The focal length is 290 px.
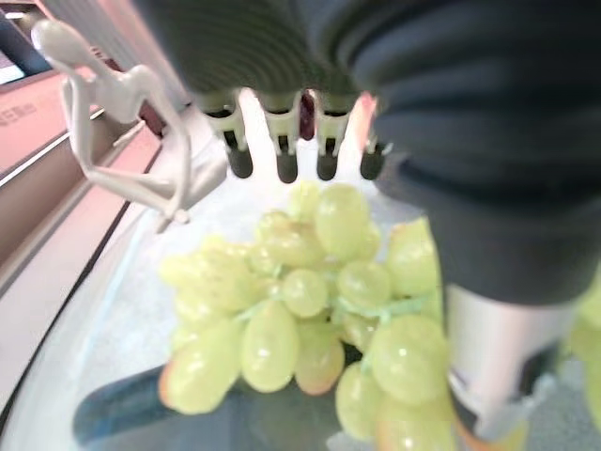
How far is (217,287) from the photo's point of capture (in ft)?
0.407

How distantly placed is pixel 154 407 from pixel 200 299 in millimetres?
93

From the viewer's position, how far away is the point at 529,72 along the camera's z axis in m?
0.042

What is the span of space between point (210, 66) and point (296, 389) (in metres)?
0.132

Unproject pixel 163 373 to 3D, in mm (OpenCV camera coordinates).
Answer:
(-55, 50, 114)

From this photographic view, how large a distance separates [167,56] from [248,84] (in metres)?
0.021

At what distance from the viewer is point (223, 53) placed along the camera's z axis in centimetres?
7.4

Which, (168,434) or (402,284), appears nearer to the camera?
(402,284)

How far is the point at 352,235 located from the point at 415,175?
0.210 feet

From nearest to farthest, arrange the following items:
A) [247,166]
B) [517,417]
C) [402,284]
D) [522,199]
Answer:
[522,199]
[517,417]
[402,284]
[247,166]

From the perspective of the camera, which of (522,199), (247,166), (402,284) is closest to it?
(522,199)

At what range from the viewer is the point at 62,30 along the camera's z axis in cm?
25.3

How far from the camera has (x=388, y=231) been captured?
7.67 inches

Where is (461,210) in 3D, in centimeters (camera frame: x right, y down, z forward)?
(2.7, -0.6, 5.3)

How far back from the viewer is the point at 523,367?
2.56 inches

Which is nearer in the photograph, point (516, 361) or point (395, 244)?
point (516, 361)

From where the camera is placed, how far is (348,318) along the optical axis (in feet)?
0.419

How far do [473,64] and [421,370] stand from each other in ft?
0.284

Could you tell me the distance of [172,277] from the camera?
5.30 inches

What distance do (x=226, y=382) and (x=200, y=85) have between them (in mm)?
106

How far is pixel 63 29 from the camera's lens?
0.253 metres

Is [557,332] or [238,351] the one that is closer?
[557,332]

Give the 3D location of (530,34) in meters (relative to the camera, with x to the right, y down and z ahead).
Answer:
(0.030, -0.028, 0.039)
